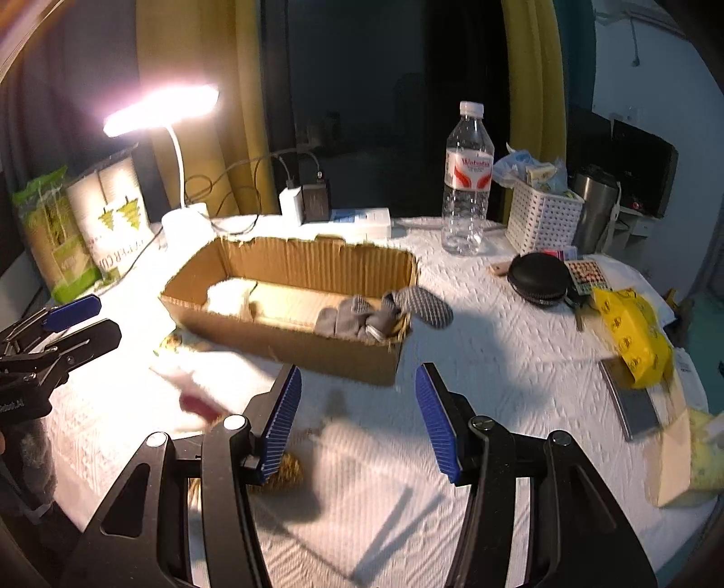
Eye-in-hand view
**How much distance separates the camera from the white cloth @ (x=199, y=367)? No need to be exact.**
188 millimeters

**Which object has the greater depth, the open cardboard box @ (x=290, y=344) or the brown scrubby ball @ (x=285, y=475)?**
the open cardboard box

**Need the closer of point (x=373, y=158) and point (x=330, y=301) to the camera.**
point (x=330, y=301)

**Along the optical axis, what's the offset from point (x=469, y=127) to point (x=550, y=106)? No need to be exact.**
298 millimeters

